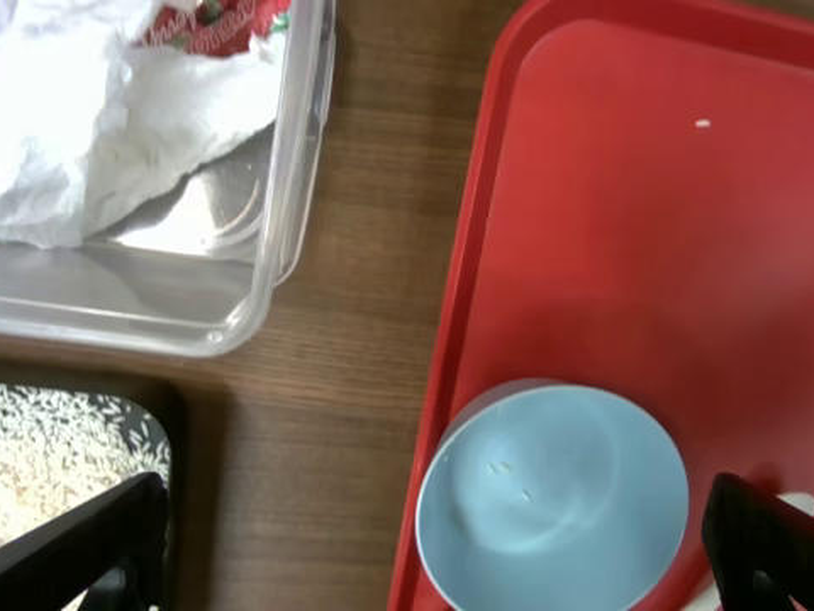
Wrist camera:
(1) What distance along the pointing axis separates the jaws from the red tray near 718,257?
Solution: 0.180 metres
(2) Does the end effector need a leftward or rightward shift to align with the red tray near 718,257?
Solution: Right
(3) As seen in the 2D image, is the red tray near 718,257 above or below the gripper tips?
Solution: Above
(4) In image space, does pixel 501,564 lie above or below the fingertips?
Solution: Below
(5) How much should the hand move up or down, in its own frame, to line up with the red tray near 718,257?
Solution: Down 0.023 metres
